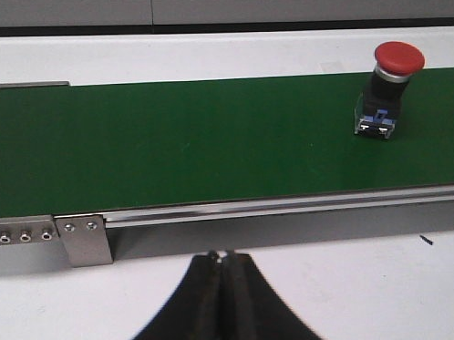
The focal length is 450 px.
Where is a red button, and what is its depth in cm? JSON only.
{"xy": [398, 57], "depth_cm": 35.0}
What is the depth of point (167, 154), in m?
0.372
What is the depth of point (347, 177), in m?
0.365
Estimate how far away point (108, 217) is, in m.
0.335
